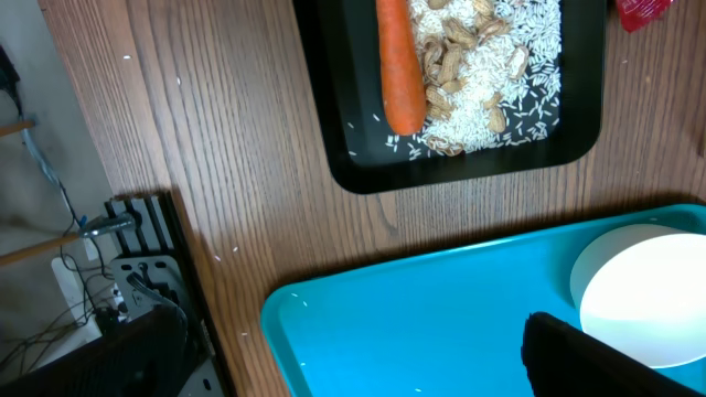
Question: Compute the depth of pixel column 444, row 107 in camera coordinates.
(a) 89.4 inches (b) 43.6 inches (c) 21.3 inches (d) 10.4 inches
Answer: d

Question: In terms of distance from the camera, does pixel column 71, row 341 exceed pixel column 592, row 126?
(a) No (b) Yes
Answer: b

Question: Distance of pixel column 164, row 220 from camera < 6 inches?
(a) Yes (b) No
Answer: b

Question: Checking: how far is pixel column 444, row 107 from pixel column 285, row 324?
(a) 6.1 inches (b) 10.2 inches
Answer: b

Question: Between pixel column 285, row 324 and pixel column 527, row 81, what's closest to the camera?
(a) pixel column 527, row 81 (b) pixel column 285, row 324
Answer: a

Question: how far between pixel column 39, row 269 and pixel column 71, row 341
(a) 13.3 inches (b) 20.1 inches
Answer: a

